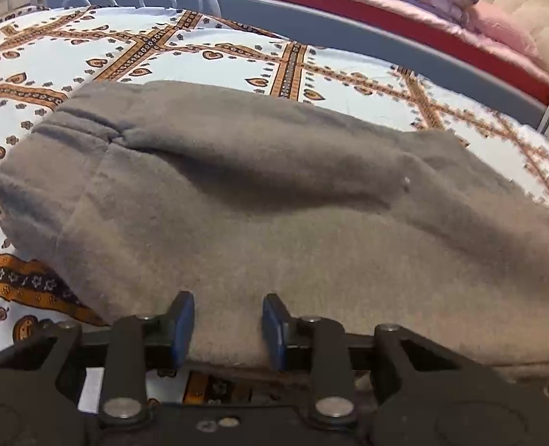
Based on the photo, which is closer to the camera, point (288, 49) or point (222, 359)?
point (222, 359)

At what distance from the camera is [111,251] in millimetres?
142

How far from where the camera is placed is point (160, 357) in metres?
0.091

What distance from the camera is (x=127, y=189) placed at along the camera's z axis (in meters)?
0.160

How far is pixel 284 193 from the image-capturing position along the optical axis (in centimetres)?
19.2

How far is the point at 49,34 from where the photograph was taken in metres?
0.400

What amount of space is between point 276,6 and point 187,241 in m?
1.023

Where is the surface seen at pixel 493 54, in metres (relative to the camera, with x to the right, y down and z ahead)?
(0.790, -0.578, 0.993)

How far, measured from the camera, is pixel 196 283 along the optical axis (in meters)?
0.151

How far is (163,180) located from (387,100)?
36.1 centimetres

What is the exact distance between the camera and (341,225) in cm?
18.8

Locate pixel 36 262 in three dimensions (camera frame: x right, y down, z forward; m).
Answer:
(-0.130, 0.022, 0.166)

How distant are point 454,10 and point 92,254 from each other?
55.42 inches

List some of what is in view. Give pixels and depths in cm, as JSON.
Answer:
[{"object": "bed", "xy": [190, 51], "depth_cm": 41.4}]

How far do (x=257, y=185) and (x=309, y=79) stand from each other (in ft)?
0.917

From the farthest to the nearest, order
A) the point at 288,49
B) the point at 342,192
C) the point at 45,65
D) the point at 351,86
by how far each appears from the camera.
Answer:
1. the point at 288,49
2. the point at 351,86
3. the point at 45,65
4. the point at 342,192

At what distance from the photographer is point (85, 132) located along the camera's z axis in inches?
6.75

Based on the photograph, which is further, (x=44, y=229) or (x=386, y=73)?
(x=386, y=73)
